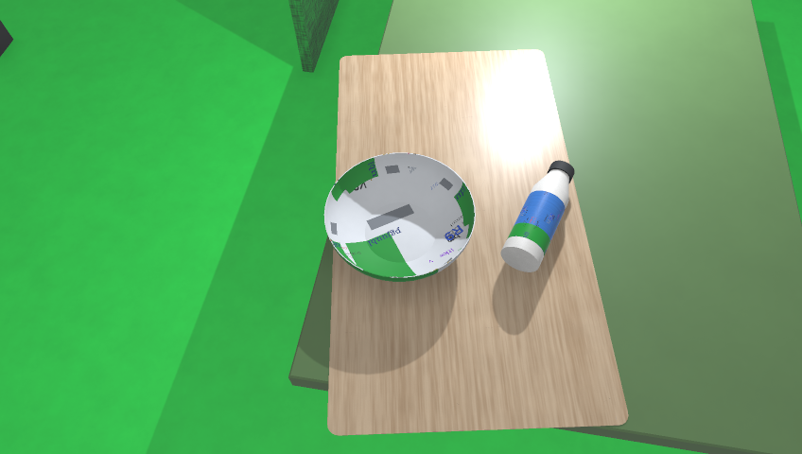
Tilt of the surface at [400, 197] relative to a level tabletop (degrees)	24
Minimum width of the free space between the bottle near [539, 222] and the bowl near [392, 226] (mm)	38
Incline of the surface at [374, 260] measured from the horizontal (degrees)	26
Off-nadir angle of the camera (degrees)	33
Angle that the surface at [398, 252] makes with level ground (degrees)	0
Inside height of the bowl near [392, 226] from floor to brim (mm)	43
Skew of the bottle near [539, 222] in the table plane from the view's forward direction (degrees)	29
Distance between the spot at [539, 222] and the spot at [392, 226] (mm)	170
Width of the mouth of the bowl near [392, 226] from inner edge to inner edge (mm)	167
